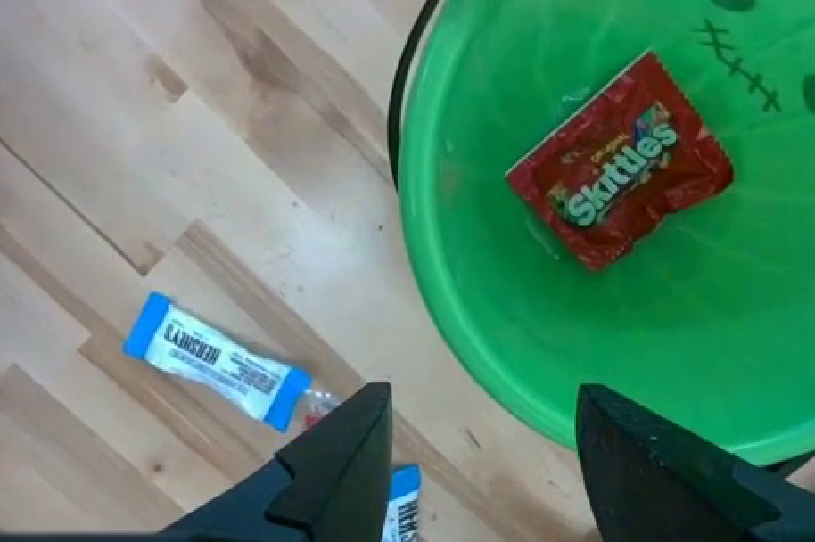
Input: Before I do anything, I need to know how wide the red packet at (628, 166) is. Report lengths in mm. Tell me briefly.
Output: Around 80 millimeters across.
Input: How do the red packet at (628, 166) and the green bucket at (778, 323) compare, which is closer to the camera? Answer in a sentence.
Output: That's the green bucket.
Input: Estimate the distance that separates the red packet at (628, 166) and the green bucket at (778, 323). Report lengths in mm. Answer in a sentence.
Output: It's about 96 millimeters.
